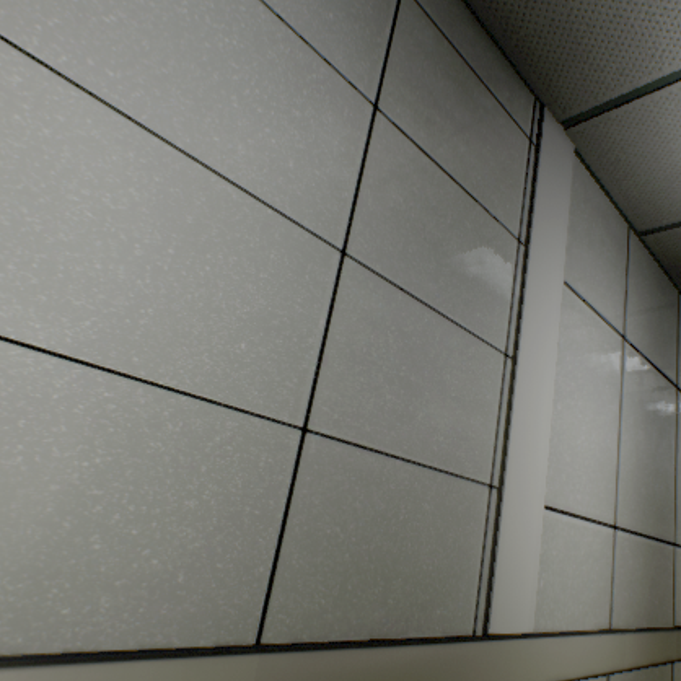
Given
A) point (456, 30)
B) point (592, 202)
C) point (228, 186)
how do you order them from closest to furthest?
point (228, 186) < point (456, 30) < point (592, 202)

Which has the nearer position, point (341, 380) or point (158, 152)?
point (158, 152)

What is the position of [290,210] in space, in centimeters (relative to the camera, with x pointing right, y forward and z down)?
(-11, 133, -31)

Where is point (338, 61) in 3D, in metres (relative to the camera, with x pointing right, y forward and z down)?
(0.00, 1.51, -0.77)

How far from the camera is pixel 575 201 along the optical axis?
96.5 inches

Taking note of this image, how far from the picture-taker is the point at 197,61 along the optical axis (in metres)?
1.23

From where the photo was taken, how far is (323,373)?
133 cm

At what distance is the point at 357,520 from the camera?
52.8 inches

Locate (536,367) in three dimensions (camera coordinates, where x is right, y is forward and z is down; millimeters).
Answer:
(781, 1979, 109)

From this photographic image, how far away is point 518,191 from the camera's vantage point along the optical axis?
2087 mm

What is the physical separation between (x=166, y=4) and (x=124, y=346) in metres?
0.73

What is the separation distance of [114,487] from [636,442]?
2626 millimetres

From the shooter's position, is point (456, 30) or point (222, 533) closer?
point (222, 533)

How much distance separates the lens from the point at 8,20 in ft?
3.30

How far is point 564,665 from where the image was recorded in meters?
1.83

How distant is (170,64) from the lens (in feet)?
3.88

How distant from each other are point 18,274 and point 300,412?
0.61 metres

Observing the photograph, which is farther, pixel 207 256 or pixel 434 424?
pixel 434 424

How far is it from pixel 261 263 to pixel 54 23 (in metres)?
0.55

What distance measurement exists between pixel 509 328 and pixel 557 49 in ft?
3.63

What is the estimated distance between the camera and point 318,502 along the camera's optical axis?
1.27 metres

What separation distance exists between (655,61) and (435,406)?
5.29ft

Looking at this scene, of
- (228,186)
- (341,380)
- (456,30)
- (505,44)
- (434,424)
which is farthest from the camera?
(505,44)
